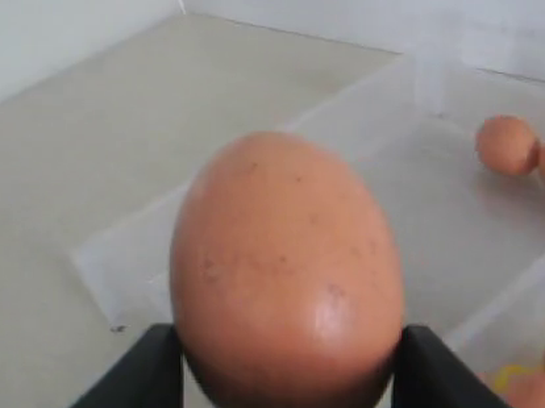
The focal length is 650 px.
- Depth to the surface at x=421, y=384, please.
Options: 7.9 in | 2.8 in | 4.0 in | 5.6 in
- 4.0 in
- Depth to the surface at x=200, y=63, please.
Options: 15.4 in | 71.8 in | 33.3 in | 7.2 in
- 33.3 in
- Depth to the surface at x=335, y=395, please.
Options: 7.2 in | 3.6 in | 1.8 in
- 3.6 in
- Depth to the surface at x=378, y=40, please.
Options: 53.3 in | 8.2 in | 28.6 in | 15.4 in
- 28.6 in
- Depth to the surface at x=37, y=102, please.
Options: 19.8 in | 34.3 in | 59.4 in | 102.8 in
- 34.3 in
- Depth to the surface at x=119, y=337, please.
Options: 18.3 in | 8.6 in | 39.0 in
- 18.3 in
